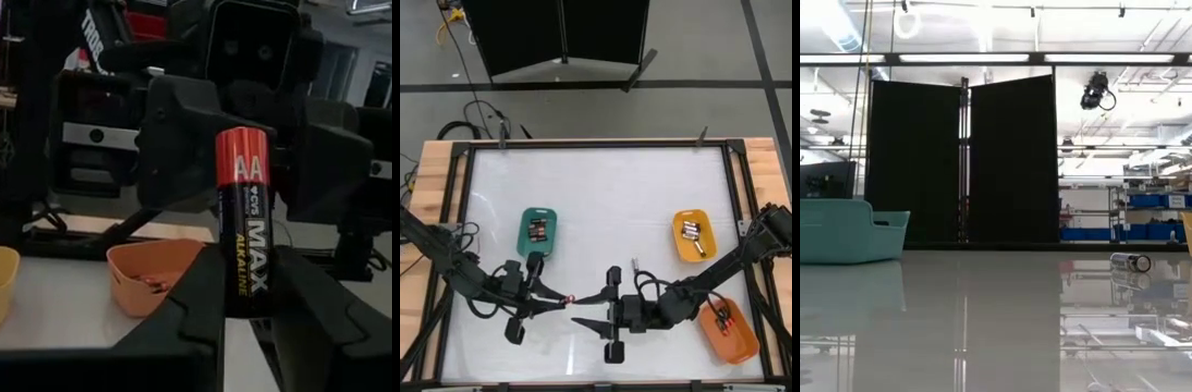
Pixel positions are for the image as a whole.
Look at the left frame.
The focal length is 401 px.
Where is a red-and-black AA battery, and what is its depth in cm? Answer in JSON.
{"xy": [241, 222], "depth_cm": 10.4}
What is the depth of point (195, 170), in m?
0.155
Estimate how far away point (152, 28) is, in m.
3.553
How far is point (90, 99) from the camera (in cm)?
19.0
